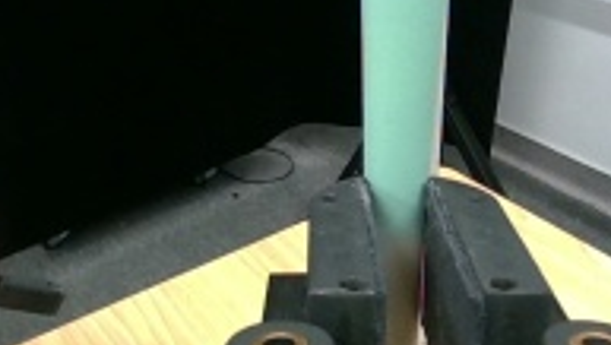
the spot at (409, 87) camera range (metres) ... 0.09
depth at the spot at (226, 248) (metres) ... 1.61
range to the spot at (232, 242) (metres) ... 1.64
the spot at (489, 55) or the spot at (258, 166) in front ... spot at (489, 55)
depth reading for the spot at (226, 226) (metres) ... 1.69
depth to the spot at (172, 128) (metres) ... 1.58
